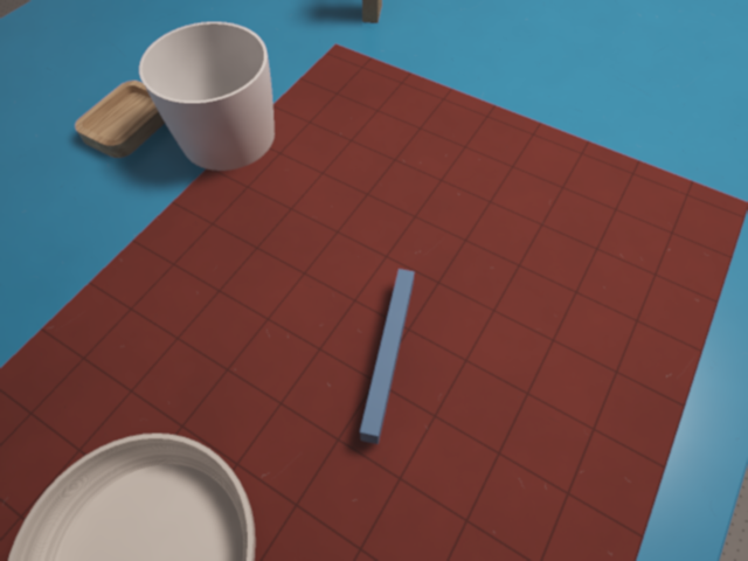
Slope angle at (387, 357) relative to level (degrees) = 1 degree
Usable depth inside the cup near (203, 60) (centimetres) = 7cm
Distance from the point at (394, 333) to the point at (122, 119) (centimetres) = 31cm
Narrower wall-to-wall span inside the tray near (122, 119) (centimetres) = 4cm
